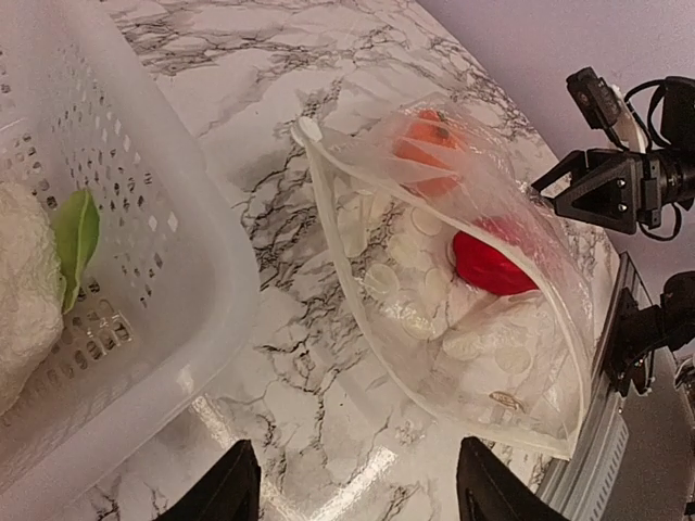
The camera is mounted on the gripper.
[request] In a horizontally flipped print of this photo, which half, right or left, should you tell a friend to check for the part of the bag @ (469, 380)?
[reply] Left
[request] After a horizontal flip (left swapped with right), which half of the image would the part of the white basket @ (163, 317) be in, left or right?
[reply] Right
